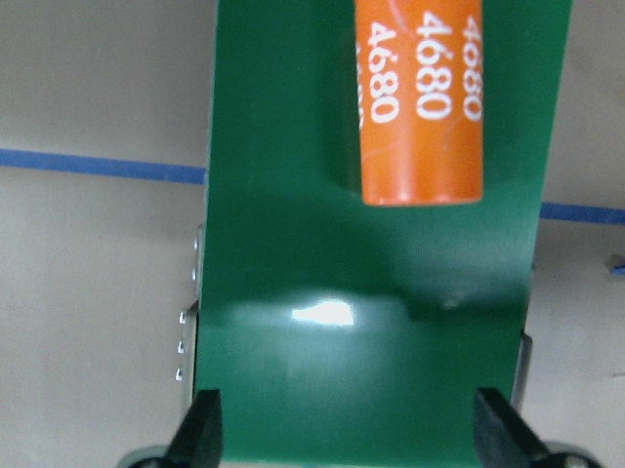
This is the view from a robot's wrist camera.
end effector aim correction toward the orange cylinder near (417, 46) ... Right: 24 mm, up: 125 mm.
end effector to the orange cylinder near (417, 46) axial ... 13 mm.
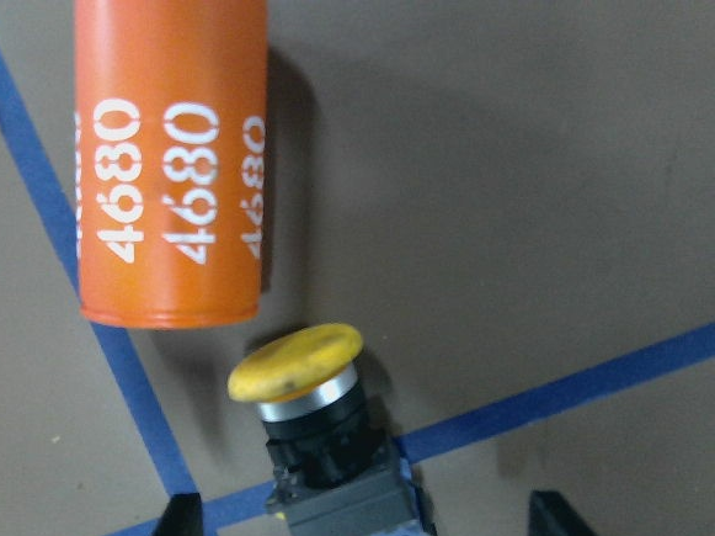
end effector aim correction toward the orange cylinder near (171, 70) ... Left: 45 mm, up: 110 mm.
